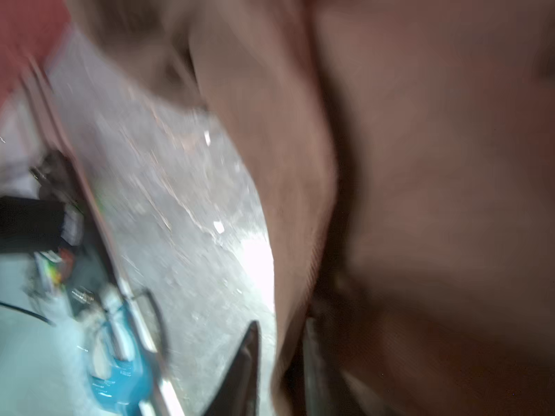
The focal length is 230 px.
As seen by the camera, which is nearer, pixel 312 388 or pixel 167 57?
pixel 312 388

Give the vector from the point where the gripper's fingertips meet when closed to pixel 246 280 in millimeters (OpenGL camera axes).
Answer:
(-24, -5, -91)

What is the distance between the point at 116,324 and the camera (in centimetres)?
22.1

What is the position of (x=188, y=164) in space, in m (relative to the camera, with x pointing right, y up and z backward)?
(-0.085, 0.039, -0.224)

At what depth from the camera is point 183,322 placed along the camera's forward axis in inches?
8.18

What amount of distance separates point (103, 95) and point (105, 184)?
0.11 metres

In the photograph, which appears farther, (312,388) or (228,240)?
(228,240)

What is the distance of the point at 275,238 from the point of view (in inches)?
6.24

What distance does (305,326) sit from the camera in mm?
89

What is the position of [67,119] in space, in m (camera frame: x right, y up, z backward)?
(-0.296, 0.117, -0.329)

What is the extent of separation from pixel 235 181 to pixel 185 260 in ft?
0.27

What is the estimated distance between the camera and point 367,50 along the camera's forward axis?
123 mm

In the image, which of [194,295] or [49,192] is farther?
[49,192]

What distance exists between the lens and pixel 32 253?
216 mm

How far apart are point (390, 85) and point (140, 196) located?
245 mm

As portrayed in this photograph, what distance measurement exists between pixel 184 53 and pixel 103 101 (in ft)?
0.58

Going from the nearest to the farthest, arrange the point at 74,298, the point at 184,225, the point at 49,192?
the point at 184,225 → the point at 74,298 → the point at 49,192

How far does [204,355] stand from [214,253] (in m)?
0.08

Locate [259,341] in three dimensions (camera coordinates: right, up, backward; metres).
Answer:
(-0.007, -0.047, -0.088)

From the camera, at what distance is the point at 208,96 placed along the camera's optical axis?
19.4 cm

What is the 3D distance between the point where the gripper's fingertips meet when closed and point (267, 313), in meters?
0.09

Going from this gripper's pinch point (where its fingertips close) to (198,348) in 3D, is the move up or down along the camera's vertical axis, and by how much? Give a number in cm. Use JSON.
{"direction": "down", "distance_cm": 6.2}

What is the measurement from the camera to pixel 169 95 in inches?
8.72

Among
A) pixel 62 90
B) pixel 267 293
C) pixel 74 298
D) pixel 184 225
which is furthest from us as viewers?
pixel 62 90

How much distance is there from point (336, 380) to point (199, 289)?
0.16 m

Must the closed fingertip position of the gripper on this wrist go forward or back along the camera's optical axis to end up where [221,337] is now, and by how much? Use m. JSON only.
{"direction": "forward", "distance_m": 0.095}

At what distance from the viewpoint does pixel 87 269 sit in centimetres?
25.3
